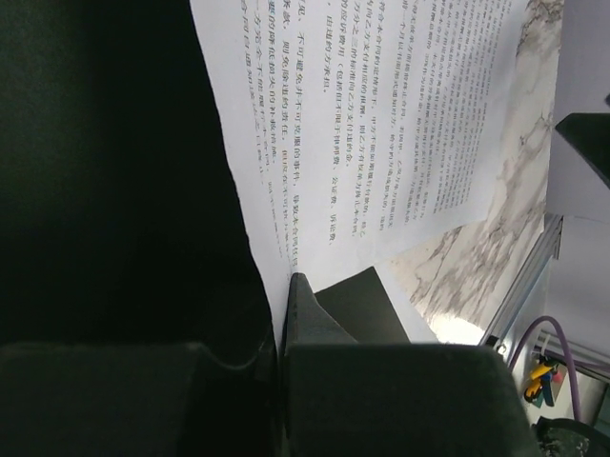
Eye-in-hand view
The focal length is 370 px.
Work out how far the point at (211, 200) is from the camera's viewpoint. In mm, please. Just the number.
123
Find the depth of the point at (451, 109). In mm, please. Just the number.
226
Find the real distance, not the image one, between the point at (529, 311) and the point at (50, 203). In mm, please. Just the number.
632
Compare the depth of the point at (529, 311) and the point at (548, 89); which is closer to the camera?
point at (548, 89)
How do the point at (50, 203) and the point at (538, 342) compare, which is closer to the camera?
point at (50, 203)
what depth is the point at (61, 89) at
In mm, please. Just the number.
87
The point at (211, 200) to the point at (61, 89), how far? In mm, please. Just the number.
50
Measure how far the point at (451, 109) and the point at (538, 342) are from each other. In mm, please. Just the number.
639
